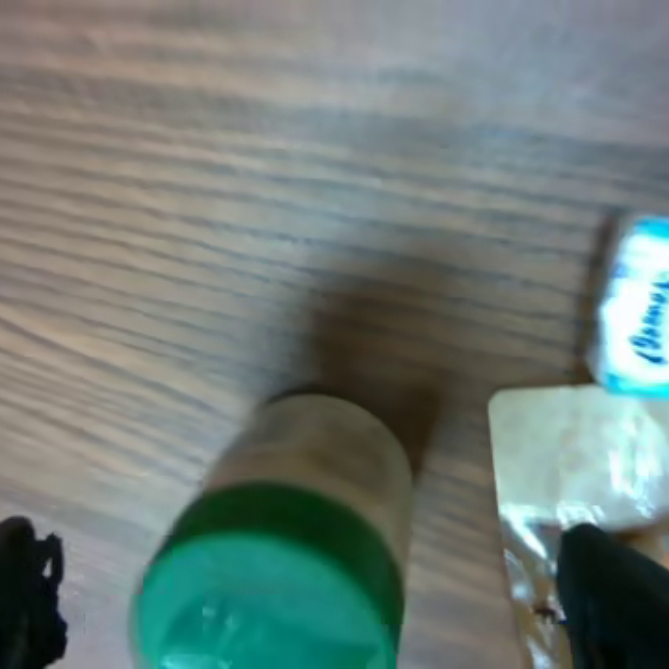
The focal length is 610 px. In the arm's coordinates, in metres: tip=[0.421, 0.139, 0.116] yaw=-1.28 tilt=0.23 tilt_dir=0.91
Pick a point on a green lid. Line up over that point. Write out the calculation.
Green lid: at (270, 588)
Where the gripper would land: (363, 351)
Offset right in the image ≈ -0.011 m
Offset up in the image ≈ -0.021 m
Image right, in the arm's axes = (cos(yaw), sin(yaw)) = (cos(-1.28), sin(-1.28)) = (0.287, -0.958)
Image up, in the arm's axes = (-sin(yaw), cos(yaw)) = (0.958, 0.287)
Move = offset right × image right + offset up × image up = -0.011 × (0.287, -0.958) + (-0.021) × (0.958, 0.287) = (-0.023, 0.005) m
Goal = tip + move = (0.421, 0.139) + (-0.023, 0.005) = (0.398, 0.144) m
Distance to move = √((-0.023)² + 0.005²) = 0.024 m
Lined up before the move (within 0.02 m)? 0.024 ≥ 0.02, so no
